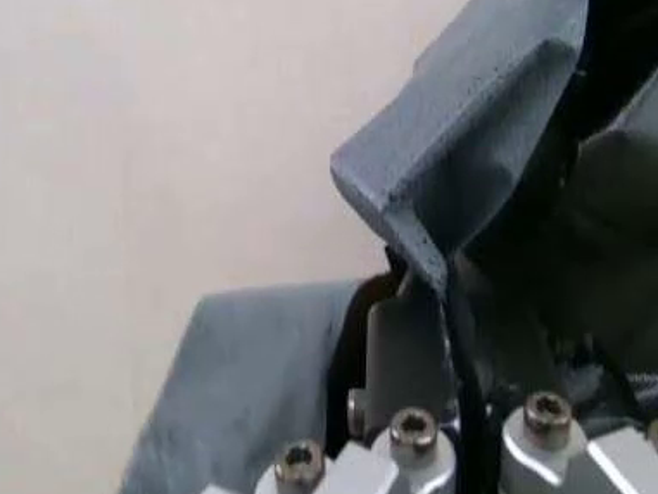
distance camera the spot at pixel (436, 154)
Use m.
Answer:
Approximately 0.10 meters
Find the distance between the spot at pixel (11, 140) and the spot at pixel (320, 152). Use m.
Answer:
Approximately 0.22 meters
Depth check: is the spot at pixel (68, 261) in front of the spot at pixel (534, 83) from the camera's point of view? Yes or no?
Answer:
No
